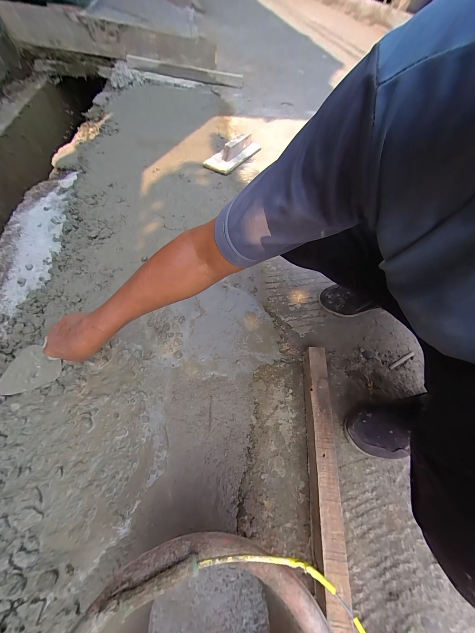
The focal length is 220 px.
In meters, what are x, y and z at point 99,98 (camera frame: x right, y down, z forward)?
(-0.811, -1.287, 1.304)

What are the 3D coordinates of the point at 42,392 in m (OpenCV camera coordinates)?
(-0.433, 0.169, 0.486)

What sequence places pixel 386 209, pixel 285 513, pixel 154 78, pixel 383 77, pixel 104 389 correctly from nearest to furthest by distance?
pixel 383 77 < pixel 386 209 < pixel 285 513 < pixel 104 389 < pixel 154 78

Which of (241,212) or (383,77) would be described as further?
(241,212)

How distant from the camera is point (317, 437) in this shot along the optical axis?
0.42 meters

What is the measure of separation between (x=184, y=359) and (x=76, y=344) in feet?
0.76

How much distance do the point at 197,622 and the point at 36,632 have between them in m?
0.24

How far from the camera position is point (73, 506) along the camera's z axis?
39.6 cm

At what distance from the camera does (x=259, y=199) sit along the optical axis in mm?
239

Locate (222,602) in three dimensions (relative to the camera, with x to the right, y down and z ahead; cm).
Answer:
(-2.4, 44.6, 33.9)

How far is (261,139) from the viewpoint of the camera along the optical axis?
3.801ft

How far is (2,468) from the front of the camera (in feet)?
1.37

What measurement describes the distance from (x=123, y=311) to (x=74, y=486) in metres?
0.35

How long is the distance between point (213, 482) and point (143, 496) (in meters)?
0.13

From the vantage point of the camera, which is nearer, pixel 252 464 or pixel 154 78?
pixel 252 464

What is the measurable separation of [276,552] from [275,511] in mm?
53

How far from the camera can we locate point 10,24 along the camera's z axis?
1.24m

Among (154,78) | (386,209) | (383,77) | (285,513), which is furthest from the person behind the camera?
(154,78)

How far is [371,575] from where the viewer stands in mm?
368

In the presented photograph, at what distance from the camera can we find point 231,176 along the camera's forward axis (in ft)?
3.18

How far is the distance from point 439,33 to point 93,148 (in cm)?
128.5

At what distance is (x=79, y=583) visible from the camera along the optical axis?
347 mm

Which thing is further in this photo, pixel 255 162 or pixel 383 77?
pixel 255 162
